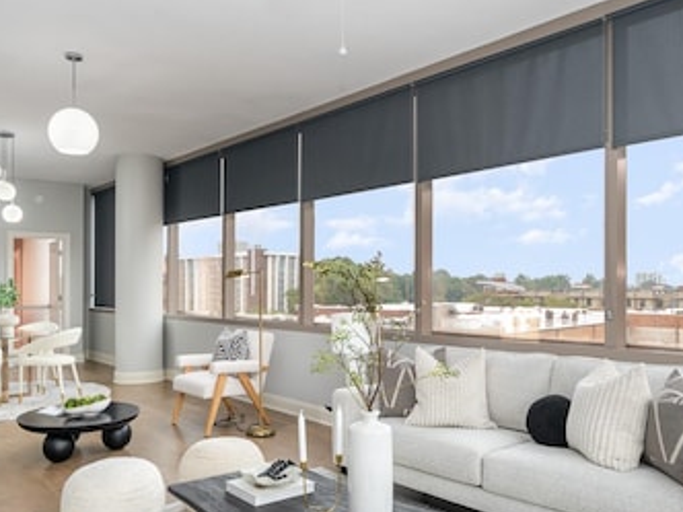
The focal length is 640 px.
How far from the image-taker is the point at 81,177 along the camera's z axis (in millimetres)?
9520

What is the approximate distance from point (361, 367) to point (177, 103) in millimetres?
4167

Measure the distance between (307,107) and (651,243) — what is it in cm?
338

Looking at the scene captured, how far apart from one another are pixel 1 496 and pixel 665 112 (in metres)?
4.35

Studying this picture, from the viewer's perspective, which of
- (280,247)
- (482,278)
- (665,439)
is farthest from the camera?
(280,247)

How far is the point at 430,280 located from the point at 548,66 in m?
1.68

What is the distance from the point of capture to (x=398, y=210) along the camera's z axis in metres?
5.28

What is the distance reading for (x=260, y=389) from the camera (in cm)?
550

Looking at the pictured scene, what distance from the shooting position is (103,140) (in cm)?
724

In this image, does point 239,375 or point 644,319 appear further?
point 239,375

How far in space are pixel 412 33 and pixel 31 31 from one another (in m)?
2.48

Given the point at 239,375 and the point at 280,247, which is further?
the point at 280,247

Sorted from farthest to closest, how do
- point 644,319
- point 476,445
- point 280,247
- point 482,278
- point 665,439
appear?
1. point 280,247
2. point 482,278
3. point 644,319
4. point 476,445
5. point 665,439

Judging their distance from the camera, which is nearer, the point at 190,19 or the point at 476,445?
the point at 476,445

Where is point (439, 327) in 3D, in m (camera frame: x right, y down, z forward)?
(0.74, 0.56, 4.86)

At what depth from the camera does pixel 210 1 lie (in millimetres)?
3853

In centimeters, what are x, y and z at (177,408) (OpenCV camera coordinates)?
(-146, 136, 551)

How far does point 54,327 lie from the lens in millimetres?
8362

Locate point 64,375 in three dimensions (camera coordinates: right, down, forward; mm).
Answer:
(-3827, 1658, 8533)

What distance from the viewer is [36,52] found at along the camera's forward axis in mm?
4576

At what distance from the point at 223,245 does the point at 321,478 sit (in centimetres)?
489

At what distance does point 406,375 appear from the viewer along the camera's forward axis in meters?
3.74

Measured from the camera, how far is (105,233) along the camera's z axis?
9685 millimetres
